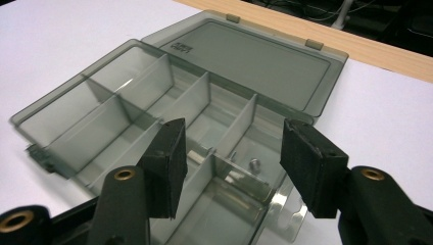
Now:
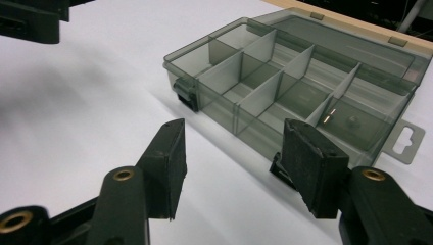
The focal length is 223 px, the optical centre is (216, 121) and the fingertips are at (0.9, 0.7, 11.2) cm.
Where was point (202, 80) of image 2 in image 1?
[57, 147]
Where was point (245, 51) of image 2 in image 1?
[122, 93]
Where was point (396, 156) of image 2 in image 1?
[281, 232]
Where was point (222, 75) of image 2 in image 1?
[93, 129]
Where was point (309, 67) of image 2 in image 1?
[214, 92]
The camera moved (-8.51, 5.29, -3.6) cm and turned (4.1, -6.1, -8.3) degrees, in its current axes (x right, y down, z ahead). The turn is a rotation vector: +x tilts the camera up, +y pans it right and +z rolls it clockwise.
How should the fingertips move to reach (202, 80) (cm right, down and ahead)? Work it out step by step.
Match in image 1: (57, 147)
Lens distortion: small
Without the rotation = (57, 147) rotated by (-4.1, 6.1, 8.3) degrees = (86, 141)
Disparity in x = 86 − 202 = -116 px
Pixels from centre = 86 − 216 = -130 px
Depth = (focal length × move right − pixels from centre × move ahead) / disparity = (223 × (-8.51) − (-130) × (-3.6)) / (-116) = (-1897.73 − 468) / (-116) = -2365.73 / (-116) = 20.4 cm
Right of the camera = (x − centre x) × depth / focal length = (202 − 216) × 20.4 / 223 = -1.3 cm
Down from the camera = (y − centre y) × depth / focal length = (80 − 121) × 20.4 / 223 = -3.8 cm
Offset = (right, down, depth) − fingertips = (-1.3, -3.8, 20.4) − (0.9, 0.7, 11.2) = (-2.2, -4.5, 9.2) cm
Would the fingertips close on that exact spot? no
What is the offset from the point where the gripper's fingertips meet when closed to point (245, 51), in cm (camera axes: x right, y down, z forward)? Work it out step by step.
Match in image 1: (122, 93)
Lens distortion: small
Without the rotation = (122, 93) rotated by (-4.1, 6.1, 8.3) degrees = (153, 99)
Disparity in x = 153 − 245 = -92 px
Pixels from centre = 153 − 216 = -63 px
Depth = (focal length × move right − pixels from centre × move ahead) / disparity = (223 × (-8.51) − (-63) × (-3.6)) / (-92) = (-1897.73 − 226.8) / (-92) = -2124.53 / (-92) = 23.1 cm
Right of the camera = (x − centre x) × depth / focal length = (245 − 216) × 23.1 / 223 = 3.0 cm
Down from the camera = (y − centre y) × depth / focal length = (51 − 121) × 23.1 / 223 = -7.3 cm
Offset = (right, down, depth) − fingertips = (3.0, -7.3, 23.1) − (0.9, 0.7, 11.2) = (2.1, -8.0, 11.9) cm
Would the fingertips close on that exact spot? no
